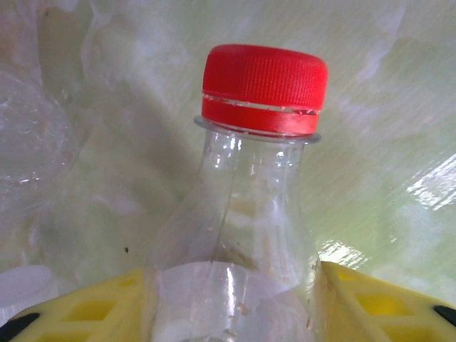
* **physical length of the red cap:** 3.0 centimeters
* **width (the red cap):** 1.9 centimeters
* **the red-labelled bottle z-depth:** 6.5 centimeters
